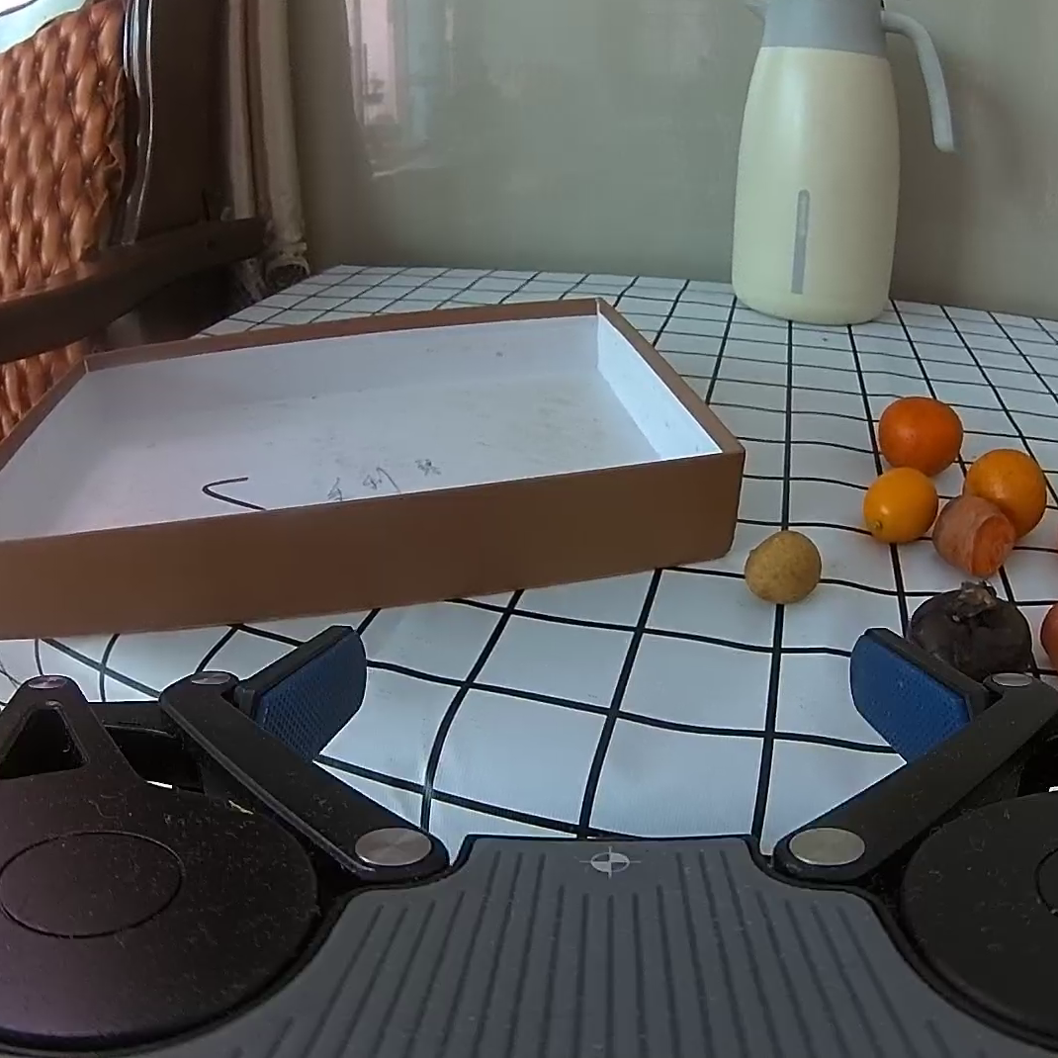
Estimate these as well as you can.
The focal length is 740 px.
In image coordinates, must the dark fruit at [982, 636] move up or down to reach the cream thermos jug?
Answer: up
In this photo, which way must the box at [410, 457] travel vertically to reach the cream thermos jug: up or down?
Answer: up
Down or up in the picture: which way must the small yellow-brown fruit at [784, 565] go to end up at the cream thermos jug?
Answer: up
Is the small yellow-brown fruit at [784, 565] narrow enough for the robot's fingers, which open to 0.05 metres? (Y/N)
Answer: Y
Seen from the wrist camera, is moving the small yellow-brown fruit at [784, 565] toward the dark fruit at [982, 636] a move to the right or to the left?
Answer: right
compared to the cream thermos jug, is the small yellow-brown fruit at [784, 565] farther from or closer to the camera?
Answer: closer
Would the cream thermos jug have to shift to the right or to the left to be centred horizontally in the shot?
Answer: left
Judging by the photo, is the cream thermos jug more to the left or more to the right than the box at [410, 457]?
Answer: right
